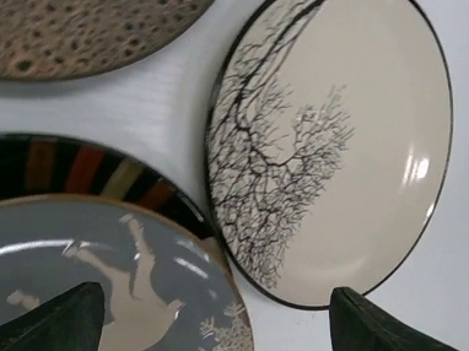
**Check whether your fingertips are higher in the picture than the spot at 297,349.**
yes

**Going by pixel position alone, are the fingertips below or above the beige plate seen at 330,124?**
below

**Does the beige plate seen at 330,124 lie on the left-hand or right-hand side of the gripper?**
right

